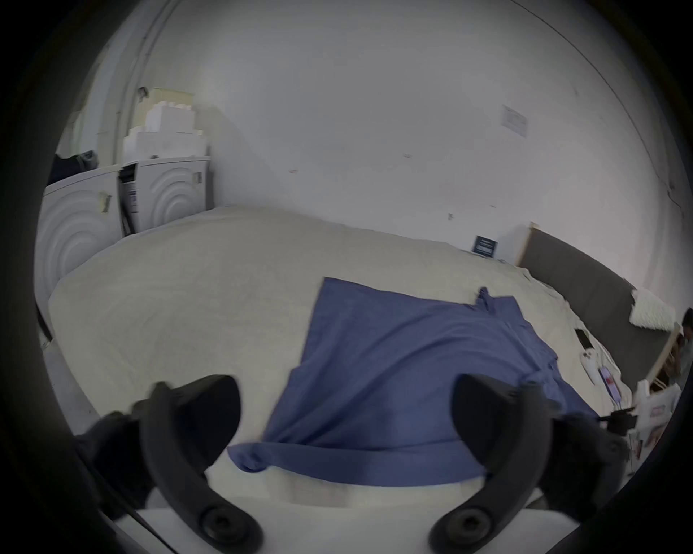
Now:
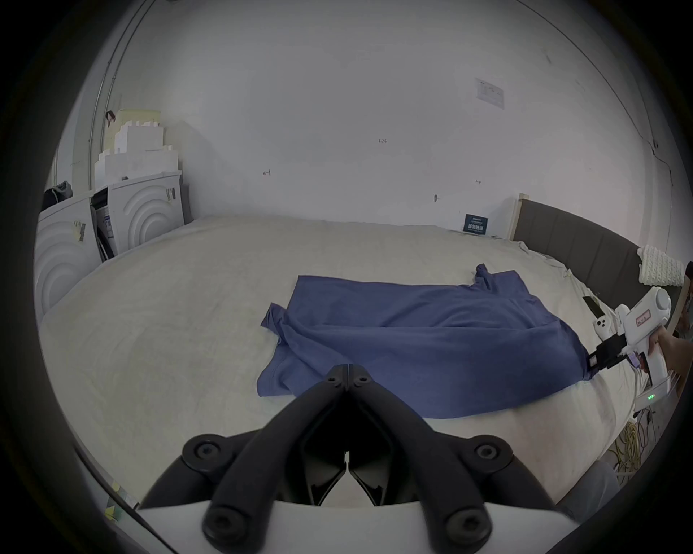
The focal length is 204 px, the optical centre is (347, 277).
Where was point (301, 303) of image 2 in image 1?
[327, 302]
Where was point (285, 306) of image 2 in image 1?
[313, 303]
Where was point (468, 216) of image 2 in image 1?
[478, 238]
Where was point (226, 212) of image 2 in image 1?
[248, 203]
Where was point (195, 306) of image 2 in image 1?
[227, 292]
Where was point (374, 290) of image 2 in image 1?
[389, 299]
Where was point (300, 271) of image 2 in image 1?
[325, 273]
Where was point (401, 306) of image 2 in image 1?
[411, 315]
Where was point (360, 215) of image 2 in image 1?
[377, 224]
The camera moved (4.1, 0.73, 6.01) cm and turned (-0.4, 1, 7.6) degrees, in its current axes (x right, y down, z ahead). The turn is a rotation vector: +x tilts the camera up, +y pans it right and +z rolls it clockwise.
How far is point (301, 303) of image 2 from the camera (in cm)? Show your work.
Same point in image 1: (327, 302)
Lens distortion: small
Corrected for the turn = (327, 302) rotated by (0.4, -1, -7.6) degrees = (327, 303)
Shift in x = 327 - 301 = 26 px
Pixels from centre = 327 - 347 = -20 px
Depth = (focal length * move right - pixels from centre * move ahead) / shift = (204 * 4.1 - (-20) * 6.01) / 26 = (836.4 - (-120.2)) / 26 = 956.6 / 26 = 36.8 cm
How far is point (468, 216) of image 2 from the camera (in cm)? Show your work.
Same point in image 1: (478, 238)
Lens distortion: too large to triangulate
Depth by eye ~ 108.8 cm
